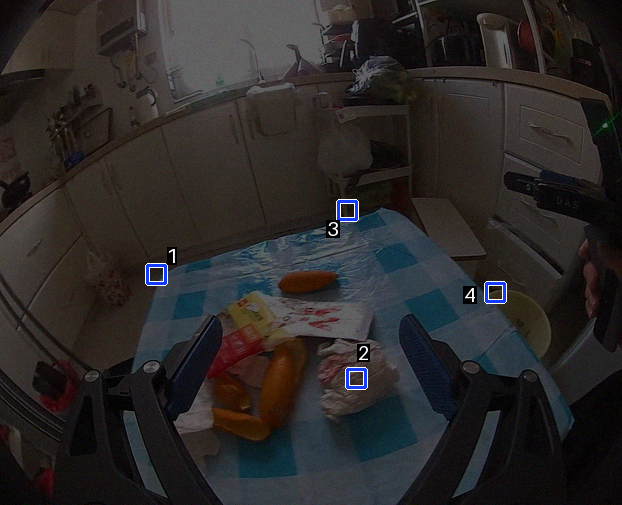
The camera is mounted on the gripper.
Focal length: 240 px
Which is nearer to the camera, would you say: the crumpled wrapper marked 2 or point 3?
The crumpled wrapper marked 2
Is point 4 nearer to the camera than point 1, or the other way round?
Point 4
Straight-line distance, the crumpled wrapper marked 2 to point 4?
Approx. 0.488 m
